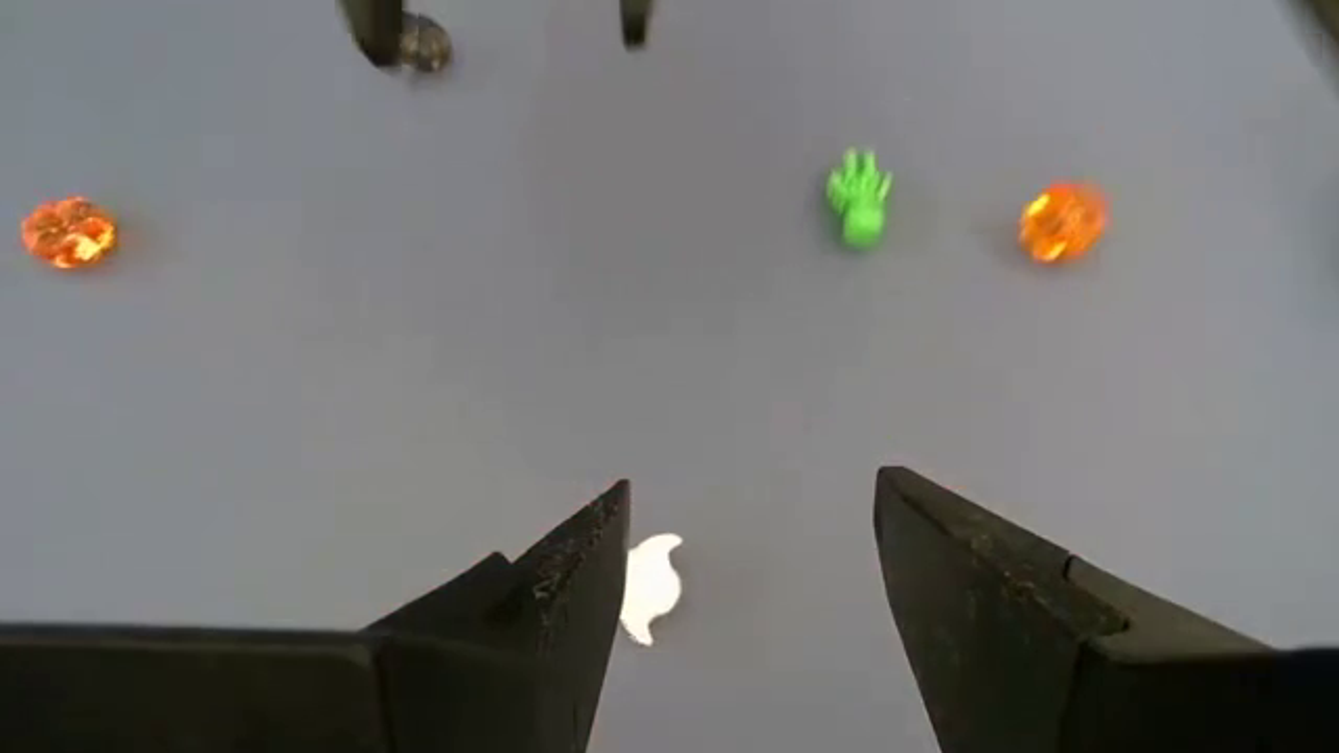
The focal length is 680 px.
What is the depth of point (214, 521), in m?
0.18
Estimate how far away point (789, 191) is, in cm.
23.1
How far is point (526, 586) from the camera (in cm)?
6.6
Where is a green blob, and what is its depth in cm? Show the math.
Pixel: (858, 180)
Opposite edges: (827, 192), (883, 203)
Apparent size = √((883 - 827)² + (203 - 192)²) = 57 px
Real size ≈ 1.8 cm
Depth = focal length × real size / apparent size = 680 × 1.8 / 57 = 21.5 cm
